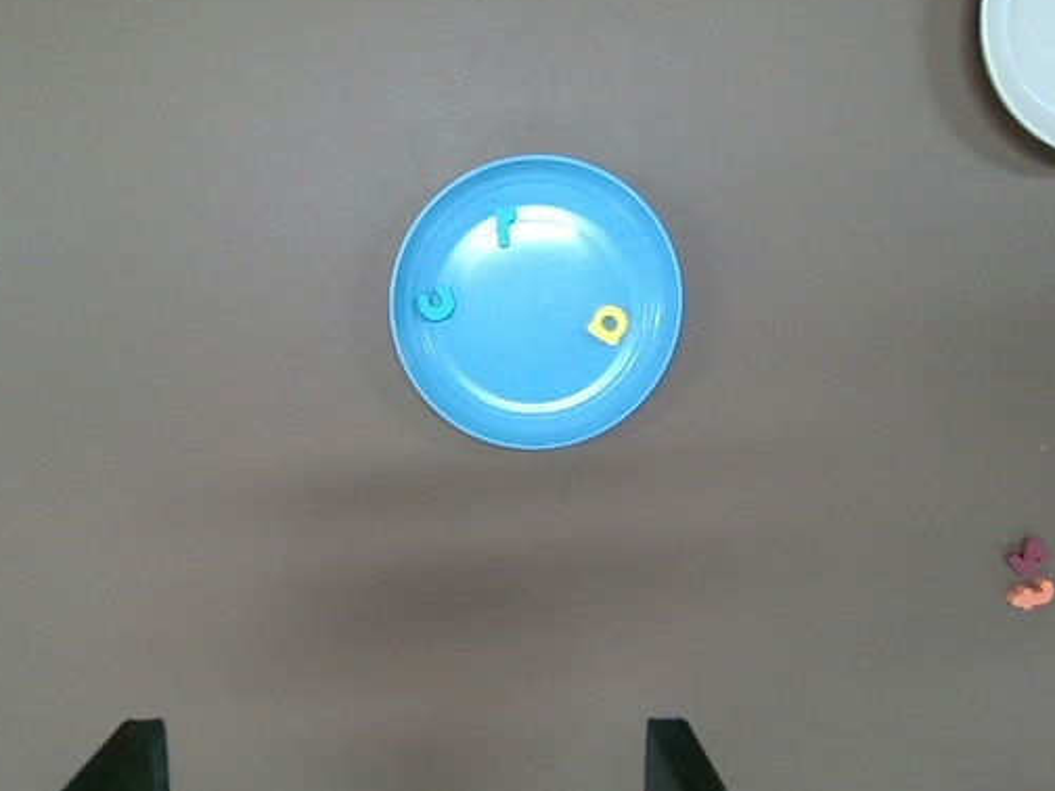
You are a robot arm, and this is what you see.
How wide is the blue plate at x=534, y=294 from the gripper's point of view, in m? Roughly 0.197 m.
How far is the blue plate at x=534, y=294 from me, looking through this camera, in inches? Roughly 22.3 in.
